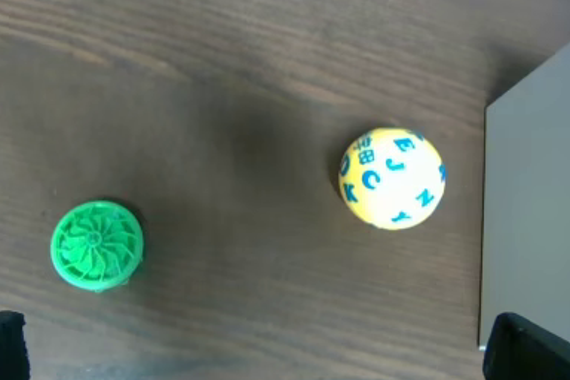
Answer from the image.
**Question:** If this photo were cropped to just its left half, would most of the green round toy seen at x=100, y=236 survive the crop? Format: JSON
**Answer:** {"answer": "yes"}

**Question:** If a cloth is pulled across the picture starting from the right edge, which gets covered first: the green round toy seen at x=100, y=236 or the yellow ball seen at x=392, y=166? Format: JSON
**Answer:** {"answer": "the yellow ball"}

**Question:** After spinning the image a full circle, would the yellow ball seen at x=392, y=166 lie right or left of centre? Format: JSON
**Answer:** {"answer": "right"}

